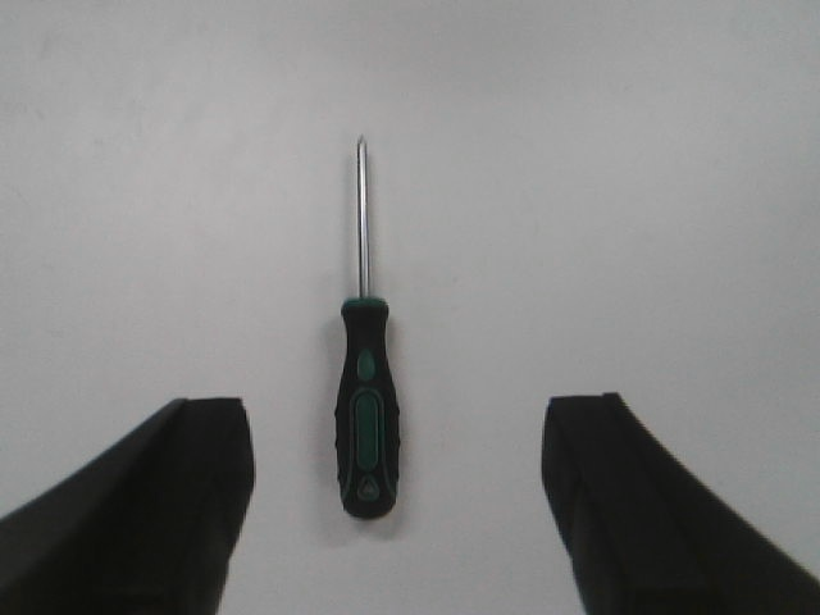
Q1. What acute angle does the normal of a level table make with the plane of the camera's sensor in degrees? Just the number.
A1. 76

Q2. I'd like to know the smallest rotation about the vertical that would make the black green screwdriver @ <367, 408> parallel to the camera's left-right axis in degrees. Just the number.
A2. 88

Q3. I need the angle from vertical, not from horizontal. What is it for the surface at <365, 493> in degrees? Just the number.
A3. 74

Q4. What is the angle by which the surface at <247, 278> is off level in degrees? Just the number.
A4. 0

